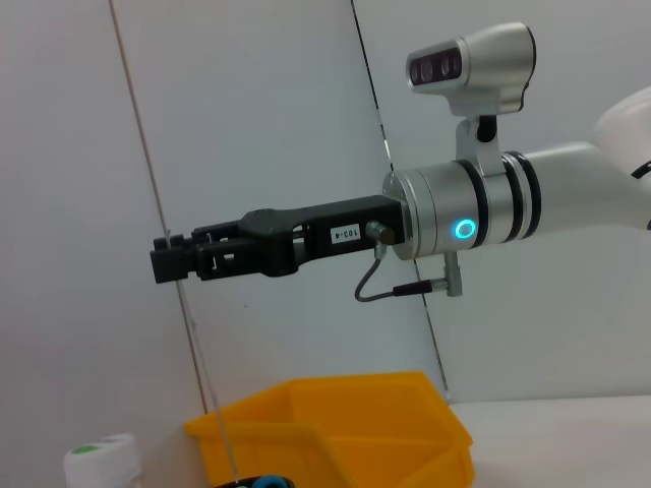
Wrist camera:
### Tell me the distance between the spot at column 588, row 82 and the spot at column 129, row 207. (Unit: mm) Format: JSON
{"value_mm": 536}

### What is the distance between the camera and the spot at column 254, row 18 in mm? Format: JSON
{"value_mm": 763}

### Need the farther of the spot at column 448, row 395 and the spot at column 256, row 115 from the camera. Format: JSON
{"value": "spot at column 448, row 395"}

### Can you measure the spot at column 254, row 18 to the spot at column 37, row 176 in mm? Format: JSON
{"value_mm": 355}

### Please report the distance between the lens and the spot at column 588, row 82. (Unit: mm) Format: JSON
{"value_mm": 730}

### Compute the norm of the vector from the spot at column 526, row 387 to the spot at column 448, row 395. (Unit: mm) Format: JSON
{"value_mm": 122}

